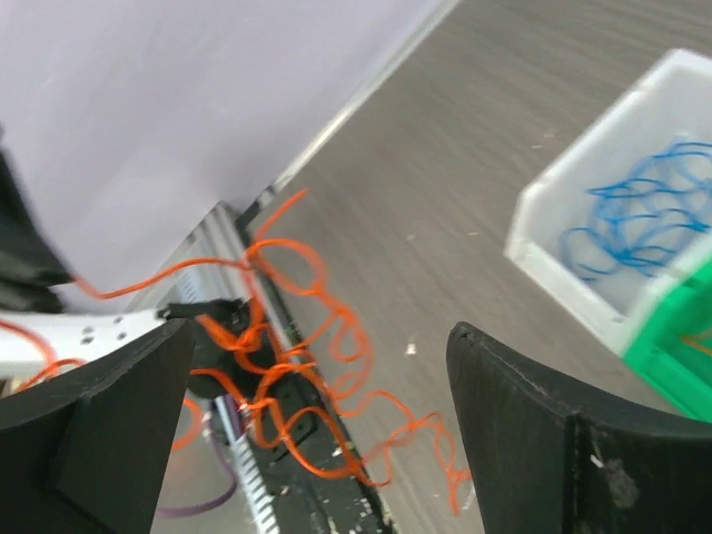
(1) For alignment with the white bin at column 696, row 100, would you move the gripper left or right? Answer in a sentence.
Solution: In this image, the white bin sits on the gripper's right.
(2) How far forward must the end effector still travel before its fingertips come level with the white bin? Use metres. Answer in a sentence.
Solution: For the fingertips to be even with the white bin, the arm must advance 0.231 meters.
